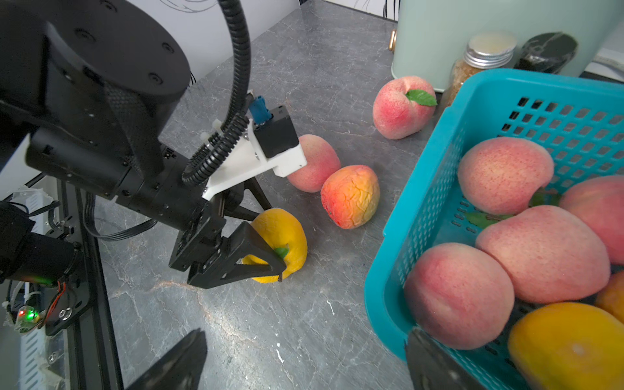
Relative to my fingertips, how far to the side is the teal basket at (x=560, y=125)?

Approximately 241 millimetres to the right.

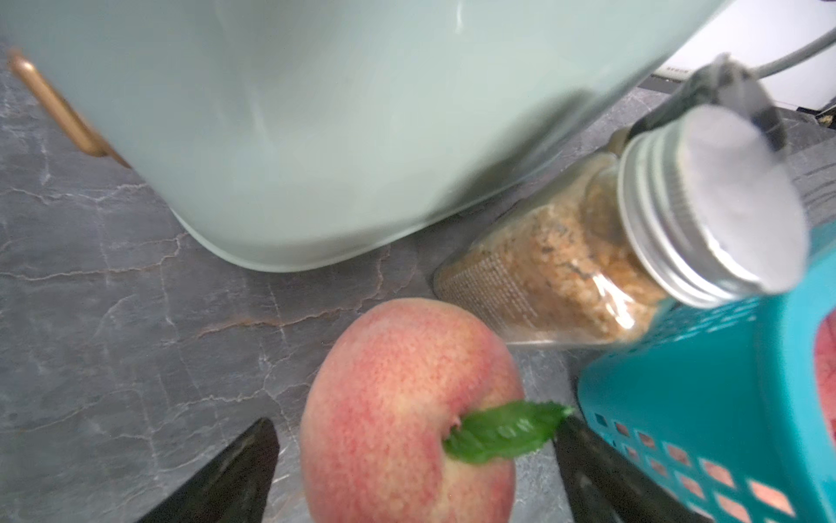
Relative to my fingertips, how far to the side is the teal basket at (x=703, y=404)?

Approximately 98 millimetres to the right.

